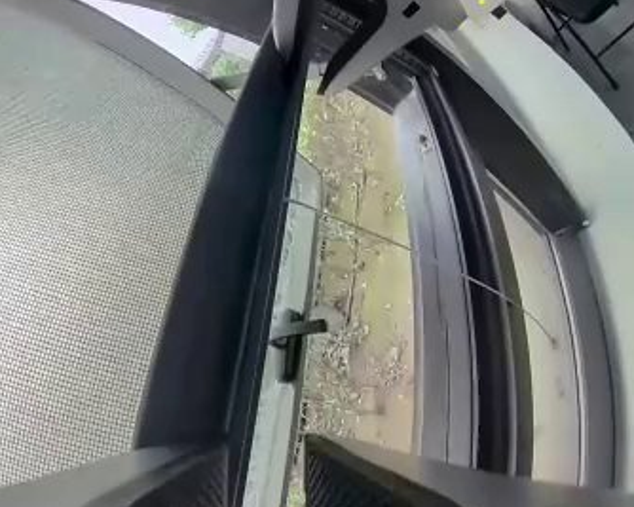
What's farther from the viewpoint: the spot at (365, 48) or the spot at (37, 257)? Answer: The spot at (37, 257).
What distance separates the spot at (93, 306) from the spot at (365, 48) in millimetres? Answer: 367 millimeters.
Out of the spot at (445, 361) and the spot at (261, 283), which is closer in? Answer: The spot at (261, 283).
